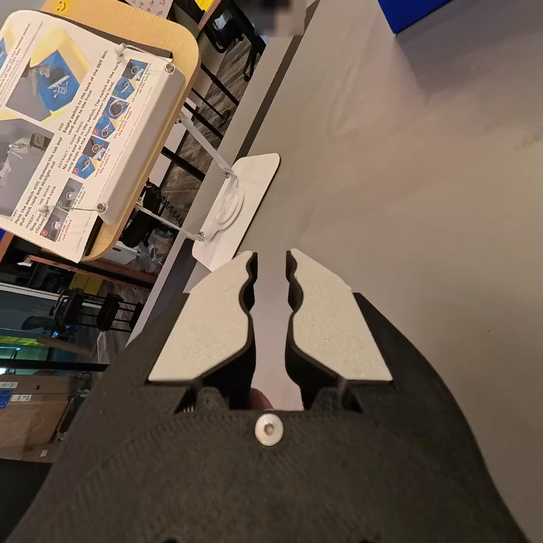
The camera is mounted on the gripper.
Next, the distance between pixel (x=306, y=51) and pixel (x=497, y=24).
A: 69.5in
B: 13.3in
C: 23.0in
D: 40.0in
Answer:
B
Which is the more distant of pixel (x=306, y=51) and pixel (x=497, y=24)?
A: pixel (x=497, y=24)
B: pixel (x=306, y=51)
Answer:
B
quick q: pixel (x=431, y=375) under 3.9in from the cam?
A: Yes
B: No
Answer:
A
